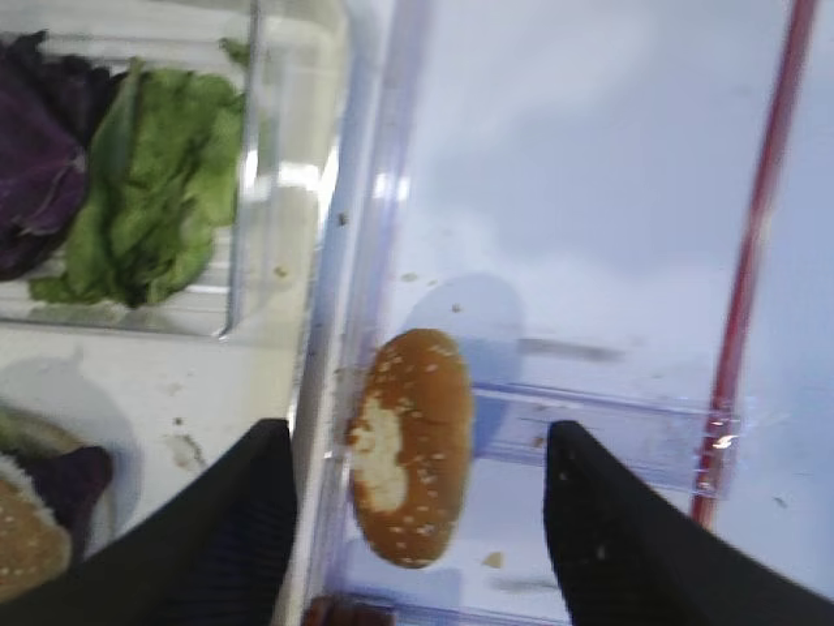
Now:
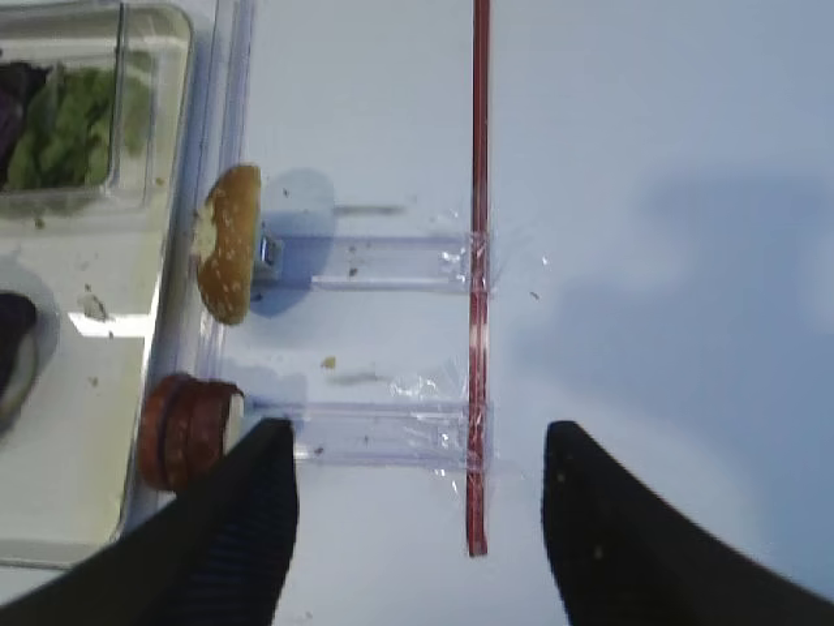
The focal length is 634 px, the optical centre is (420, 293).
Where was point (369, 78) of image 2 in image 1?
[591, 146]
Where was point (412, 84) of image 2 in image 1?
[655, 163]
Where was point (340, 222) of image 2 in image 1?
[529, 361]
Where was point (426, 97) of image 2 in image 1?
[674, 187]
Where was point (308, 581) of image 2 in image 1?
out of view
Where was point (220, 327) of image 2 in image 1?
hidden
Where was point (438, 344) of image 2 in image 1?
hidden
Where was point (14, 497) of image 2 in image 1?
out of view
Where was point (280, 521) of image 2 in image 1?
on the gripper
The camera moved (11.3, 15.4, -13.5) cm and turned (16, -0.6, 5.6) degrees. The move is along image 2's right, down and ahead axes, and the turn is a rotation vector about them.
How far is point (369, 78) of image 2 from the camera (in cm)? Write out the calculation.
Match in image 1: (591, 146)
Lens distortion: small
Without the rotation = (591, 146) rotated by (-16, 0.6, -5.6) degrees = (587, 309)
Disparity in y = 309 - 78 = 231 px
Pixels from centre = 309 - 293 = 16 px
Depth = (focal length · move down - pixels from centre · move ahead) / disparity = (634 · 15.4 - 16 · (-13.5)) / 231 = (9763.6 - (-216)) / 231 = 9979.6 / 231 = 43.2 cm
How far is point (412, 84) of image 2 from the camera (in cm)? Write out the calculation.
Match in image 1: (655, 163)
Lens distortion: small
Without the rotation = (655, 163) rotated by (-16, 0.6, -5.6) degrees = (652, 319)
Disparity in x = 652 - 412 = 240 px
Pixels from centre = 652 - 420 = 232 px
Depth = (focal length · move right - pixels from centre · move ahead) / disparity = (634 · 11.3 - 232 · (-13.5)) / 240 = (7164.2 - (-3132)) / 240 = 10296.2 / 240 = 42.9 cm
